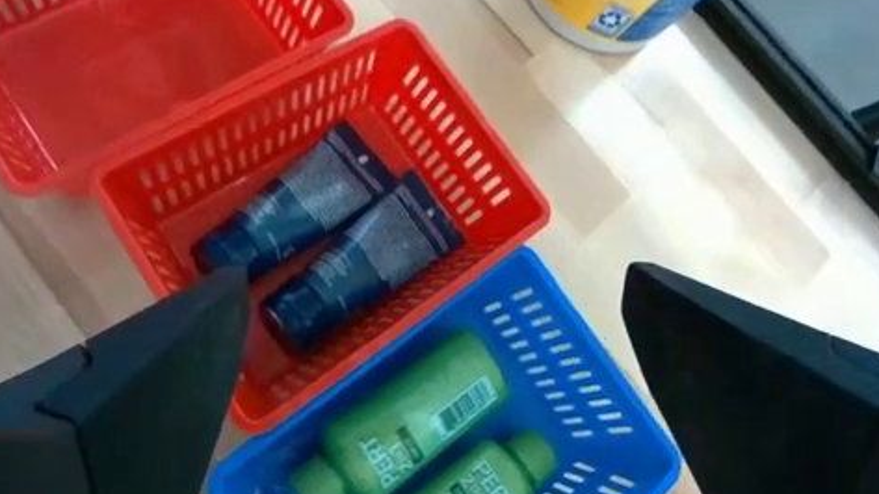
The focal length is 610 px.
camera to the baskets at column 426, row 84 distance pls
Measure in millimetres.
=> 281 millimeters
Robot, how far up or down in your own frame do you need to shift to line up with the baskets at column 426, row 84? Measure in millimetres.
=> 5 millimeters up
